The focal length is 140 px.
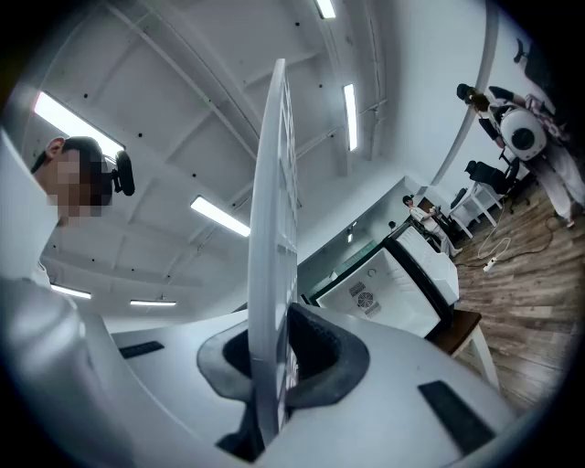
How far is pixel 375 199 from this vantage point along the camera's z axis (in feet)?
10.037

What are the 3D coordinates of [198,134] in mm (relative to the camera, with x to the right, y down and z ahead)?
(-1321, -1430, 1506)

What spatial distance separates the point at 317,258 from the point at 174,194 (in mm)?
4222

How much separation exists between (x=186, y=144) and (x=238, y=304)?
11.934ft

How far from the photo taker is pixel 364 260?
0.546 metres

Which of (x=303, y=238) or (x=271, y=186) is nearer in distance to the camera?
(x=271, y=186)

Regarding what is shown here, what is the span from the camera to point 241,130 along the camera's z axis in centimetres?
171.9

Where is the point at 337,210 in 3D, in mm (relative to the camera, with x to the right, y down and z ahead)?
(1172, -587, 3313)

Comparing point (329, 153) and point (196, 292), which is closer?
point (329, 153)

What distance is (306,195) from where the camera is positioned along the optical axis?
3.556 metres

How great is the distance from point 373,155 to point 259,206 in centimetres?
436.6

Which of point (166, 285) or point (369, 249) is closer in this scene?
point (369, 249)

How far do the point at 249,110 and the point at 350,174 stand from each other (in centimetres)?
301.4

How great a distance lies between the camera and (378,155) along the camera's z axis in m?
3.288

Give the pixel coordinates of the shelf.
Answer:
(275, 183)

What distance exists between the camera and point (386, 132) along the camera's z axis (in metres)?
2.530

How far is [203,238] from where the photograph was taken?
115.97 inches

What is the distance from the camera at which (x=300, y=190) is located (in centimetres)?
329.3
